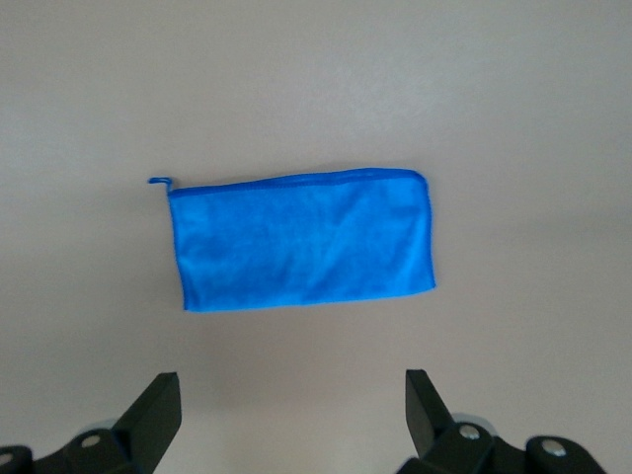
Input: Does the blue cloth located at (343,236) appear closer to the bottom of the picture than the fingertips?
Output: No.
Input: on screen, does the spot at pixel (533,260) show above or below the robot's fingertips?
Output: In the image, the spot at pixel (533,260) is above the robot's fingertips.
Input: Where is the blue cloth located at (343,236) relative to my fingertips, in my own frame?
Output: Move 0.041 m to the right, 0.031 m up and 0.272 m forward.
